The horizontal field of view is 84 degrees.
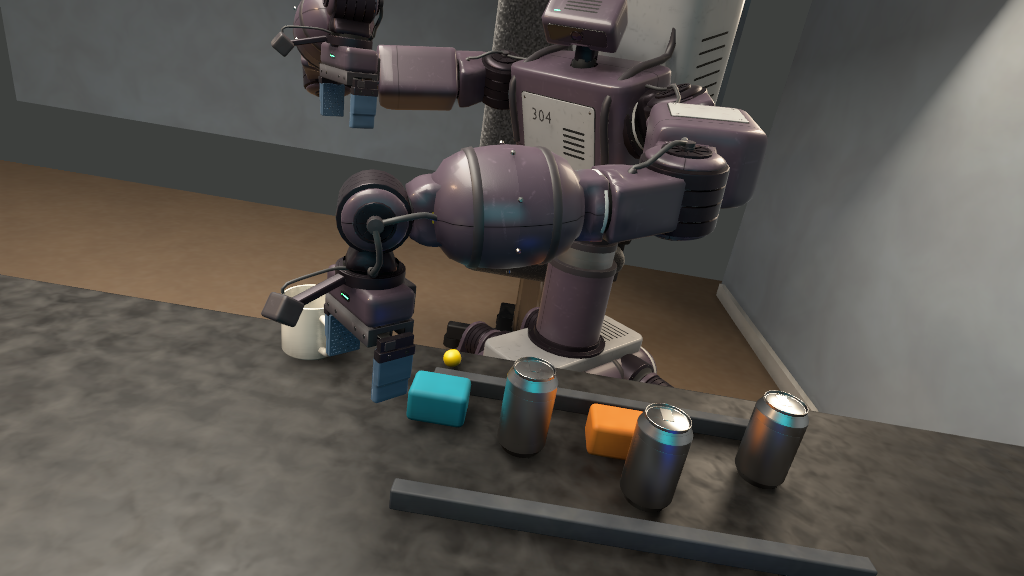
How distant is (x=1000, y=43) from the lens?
1.700 m

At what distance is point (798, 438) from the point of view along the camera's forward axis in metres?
0.731

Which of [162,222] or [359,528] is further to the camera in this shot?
[162,222]

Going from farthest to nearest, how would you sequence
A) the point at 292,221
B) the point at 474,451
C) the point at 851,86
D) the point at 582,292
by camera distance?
the point at 292,221 > the point at 851,86 > the point at 582,292 > the point at 474,451

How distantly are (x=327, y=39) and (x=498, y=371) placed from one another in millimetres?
579

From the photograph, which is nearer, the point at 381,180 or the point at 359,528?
the point at 381,180

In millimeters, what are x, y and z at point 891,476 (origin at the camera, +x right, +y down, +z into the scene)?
(555, 275, 839)

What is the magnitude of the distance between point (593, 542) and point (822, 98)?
2.779 metres

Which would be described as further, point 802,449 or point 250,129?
point 250,129

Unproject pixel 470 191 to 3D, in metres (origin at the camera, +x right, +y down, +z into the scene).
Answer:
(-0.038, -0.089, 0.528)

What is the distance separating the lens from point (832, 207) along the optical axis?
247.9 cm

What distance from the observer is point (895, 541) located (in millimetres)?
714

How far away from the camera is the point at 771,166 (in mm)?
3185

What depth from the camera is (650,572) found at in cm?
61.2

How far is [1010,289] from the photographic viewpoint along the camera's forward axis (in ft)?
5.003

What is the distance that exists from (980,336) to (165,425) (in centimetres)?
194.4

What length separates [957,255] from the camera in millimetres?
1729

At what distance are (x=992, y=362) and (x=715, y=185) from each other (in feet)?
4.747

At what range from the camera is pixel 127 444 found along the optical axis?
66.5 cm

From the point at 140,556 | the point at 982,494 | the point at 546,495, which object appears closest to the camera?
the point at 140,556

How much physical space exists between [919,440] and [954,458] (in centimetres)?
5.0

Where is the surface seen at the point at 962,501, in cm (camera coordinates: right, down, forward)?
(63.6, 30.1, 81.0)

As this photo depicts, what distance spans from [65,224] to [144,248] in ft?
1.763
